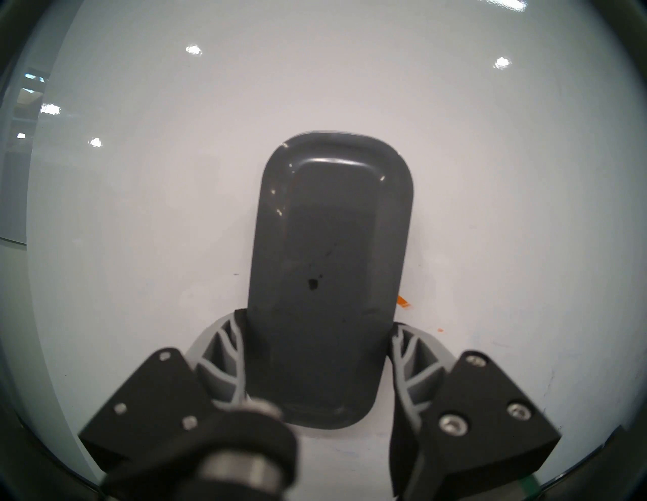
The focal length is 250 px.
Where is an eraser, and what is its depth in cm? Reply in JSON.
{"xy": [328, 266], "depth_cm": 9.4}
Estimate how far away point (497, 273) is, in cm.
10.2
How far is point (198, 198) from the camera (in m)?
0.112
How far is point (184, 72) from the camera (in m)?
0.107
